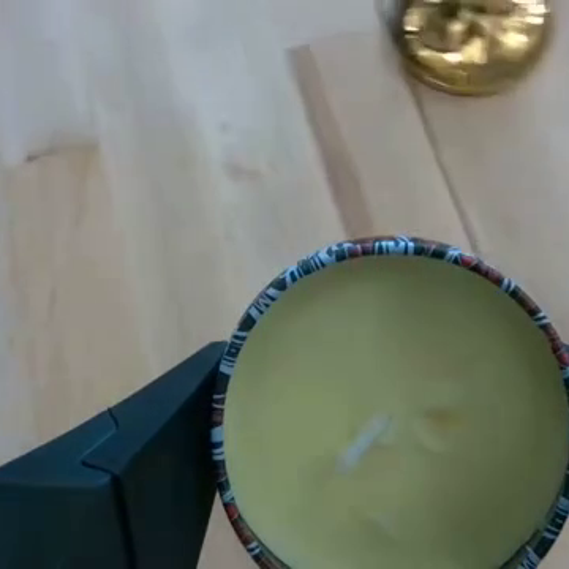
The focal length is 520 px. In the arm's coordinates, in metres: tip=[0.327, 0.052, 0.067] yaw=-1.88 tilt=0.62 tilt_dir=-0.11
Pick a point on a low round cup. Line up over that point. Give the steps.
Low round cup: at (394, 403)
Where the gripper would land: (394, 367)
Error right in the image ~ 0.001 m
Error up in the image ~ -0.008 m
Image right, in the arm's axes = (cos(yaw), sin(yaw)) = (cos(-1.88), sin(-1.88)) = (-0.304, -0.953)
Image up, in the arm's axes = (-sin(yaw), cos(yaw)) = (0.953, -0.304)
Move = error right * image right + error up * image up = 0.001 * (-0.304, -0.953) + (-0.008) * (0.953, -0.304) = (-0.008, 0.001) m
New position = tip + move = (0.327, 0.052) + (-0.008, 0.001) = (0.319, 0.053) m
Length of the move = sqrt((-0.008)**2 + 0.001**2) = 0.008 m
Lined up before moving (within 0.02 m)? 0.008 < 0.02, so yes
